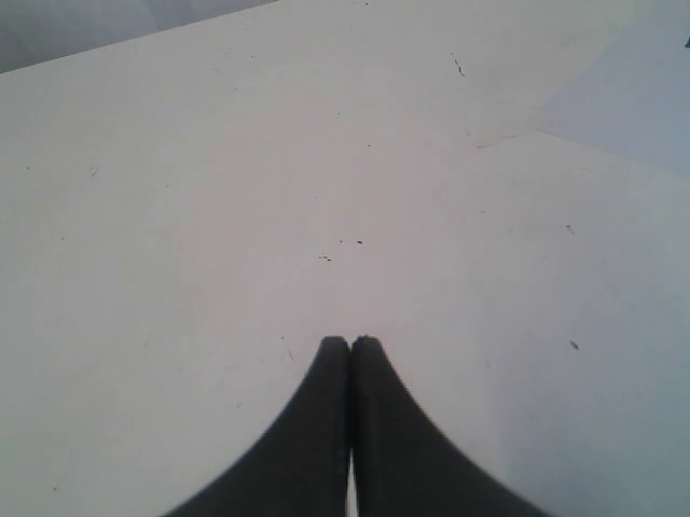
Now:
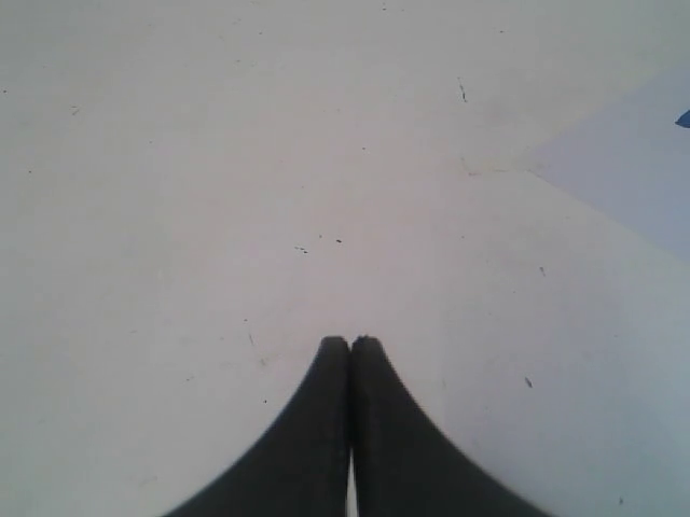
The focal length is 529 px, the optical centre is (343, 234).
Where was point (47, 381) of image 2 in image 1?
[107, 432]
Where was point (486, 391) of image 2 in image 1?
[531, 363]
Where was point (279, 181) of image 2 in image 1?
[292, 196]
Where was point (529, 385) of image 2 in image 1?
[576, 347]
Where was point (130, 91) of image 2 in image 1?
[140, 140]
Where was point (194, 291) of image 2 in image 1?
[228, 319]
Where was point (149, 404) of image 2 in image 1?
[203, 436]
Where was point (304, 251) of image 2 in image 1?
[326, 259]
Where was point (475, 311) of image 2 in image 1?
[507, 285]
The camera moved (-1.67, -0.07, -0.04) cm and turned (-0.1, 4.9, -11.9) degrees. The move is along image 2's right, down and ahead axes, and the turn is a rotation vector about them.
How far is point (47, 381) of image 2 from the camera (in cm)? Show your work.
Same point in image 1: (107, 432)
Lens distortion: small
Corrected for the turn = (107, 432) rotated by (0.1, -4.9, 11.9) degrees = (13, 380)
Shift in x = 13 - 47 = -34 px
Pixels from centre = 13 - 343 = -330 px
Depth = (focal length · move right - pixels from centre · move ahead) / shift = (529 · (-1.67) - (-330) · (-0.04)) / (-34) = (-883.43 - 13.2) / (-34) = -896.63 / (-34) = 26.4 cm
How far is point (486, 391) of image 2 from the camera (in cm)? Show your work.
Same point in image 1: (531, 363)
Lens distortion: small
Corrected for the turn = (531, 363) rotated by (0.1, -4.9, 11.9) degrees = (452, 389)
Shift in x = 452 - 486 = -34 px
Pixels from centre = 452 - 343 = 109 px
Depth = (focal length · move right - pixels from centre · move ahead) / shift = (529 · (-1.67) - 109 · (-0.04)) / (-34) = (-883.43 - (-4.36)) / (-34) = -879.07 / (-34) = 25.9 cm
